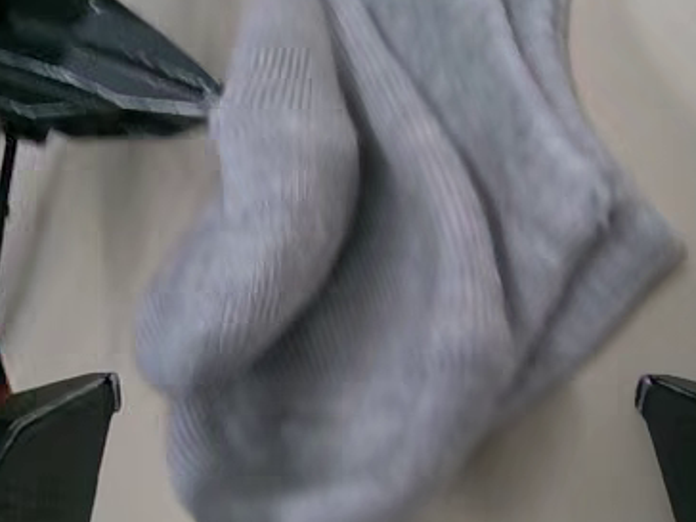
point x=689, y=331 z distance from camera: 10.0 cm
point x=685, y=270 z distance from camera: 10.2 cm
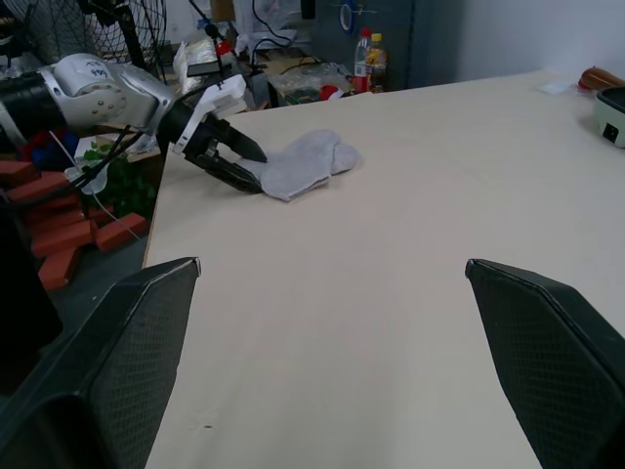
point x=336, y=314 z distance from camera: 29.3 cm
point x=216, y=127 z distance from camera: 44.8 cm
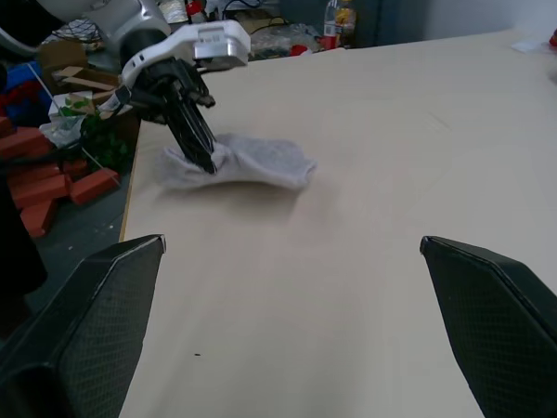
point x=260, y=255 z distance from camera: 28.8 cm
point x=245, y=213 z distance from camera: 33.1 cm
